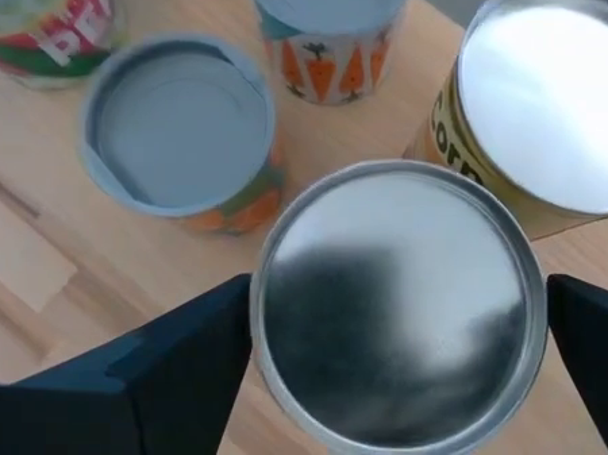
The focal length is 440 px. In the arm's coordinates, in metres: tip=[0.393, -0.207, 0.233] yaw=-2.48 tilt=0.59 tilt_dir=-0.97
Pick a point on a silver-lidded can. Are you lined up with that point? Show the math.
Silver-lidded can: at (397, 286)
Spot straight below the gripper: (410, 288)
Gap right in the image ≈ -0.005 m
Gap up in the image ≈ 0.000 m
Image right, in the arm's axes = (cos(yaw), sin(yaw)) = (cos(-2.48), sin(-2.48)) = (-0.789, -0.614)
Image up, in the arm's axes = (-sin(yaw), cos(yaw)) = (0.614, -0.789)
Move = gap right × image right + gap up × image up = -0.005 × (-0.789, -0.614) + 0.000 × (0.614, -0.789) = (0.004, 0.003) m
New position = tip + move = (0.393, -0.207) + (0.004, 0.003) = (0.397, -0.204) m
Length of the move = √(0.004² + 0.003²) = 0.005 m
Lined up (within 0.02 m)? 0.005 < 0.02, so yes
